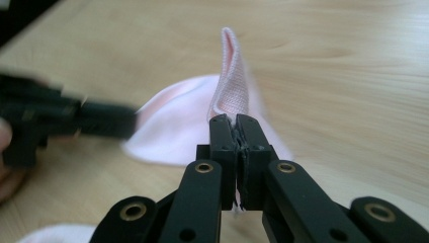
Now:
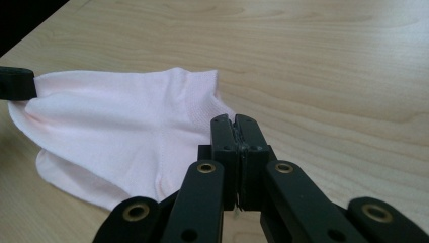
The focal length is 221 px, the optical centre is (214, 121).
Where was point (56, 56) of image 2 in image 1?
hidden
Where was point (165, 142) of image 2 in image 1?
out of view
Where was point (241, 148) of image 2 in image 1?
on the gripper
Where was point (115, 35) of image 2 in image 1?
[108, 63]
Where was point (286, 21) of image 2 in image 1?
[360, 70]
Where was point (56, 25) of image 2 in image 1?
[37, 38]
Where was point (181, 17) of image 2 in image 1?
[197, 44]
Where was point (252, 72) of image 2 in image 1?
[315, 159]
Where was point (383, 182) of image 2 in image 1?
out of view
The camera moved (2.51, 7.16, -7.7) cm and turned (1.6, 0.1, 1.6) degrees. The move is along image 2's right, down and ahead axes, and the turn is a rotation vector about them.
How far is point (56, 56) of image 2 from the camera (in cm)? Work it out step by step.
Same point in image 1: hidden, so can't triangulate
Depth ≈ 34.6 cm
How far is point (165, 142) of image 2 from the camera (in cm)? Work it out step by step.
Same point in image 1: out of view, so can't triangulate
Depth ≈ 15.9 cm
